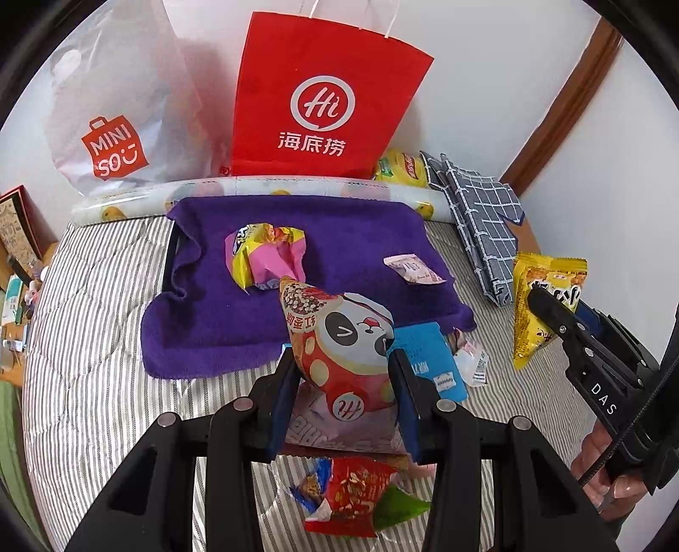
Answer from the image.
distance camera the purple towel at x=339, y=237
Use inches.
Around 13.8 inches
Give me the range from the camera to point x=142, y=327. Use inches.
Around 6.9 inches
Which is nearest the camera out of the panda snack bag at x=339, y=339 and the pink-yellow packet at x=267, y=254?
The panda snack bag
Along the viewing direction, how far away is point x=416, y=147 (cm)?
Around 48.9 centimeters
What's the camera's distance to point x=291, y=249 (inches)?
Around 10.4 inches
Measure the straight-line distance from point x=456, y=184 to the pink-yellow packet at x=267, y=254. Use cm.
Around 35.3 centimeters
